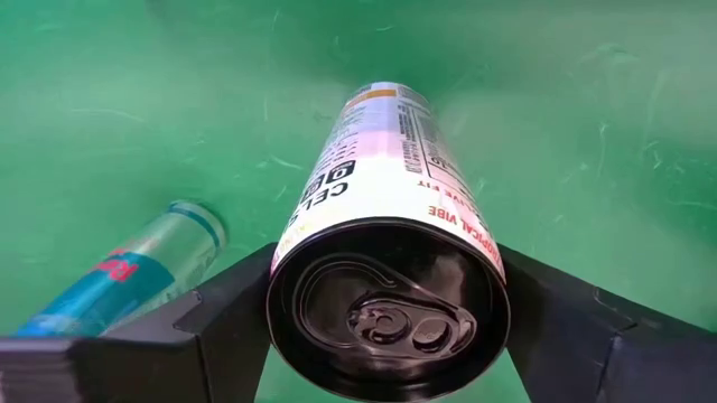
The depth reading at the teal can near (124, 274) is 0.20 m.
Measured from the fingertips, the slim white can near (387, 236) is 0.03 m away.
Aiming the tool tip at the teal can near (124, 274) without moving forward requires 0.14 m left and 0.05 m down.
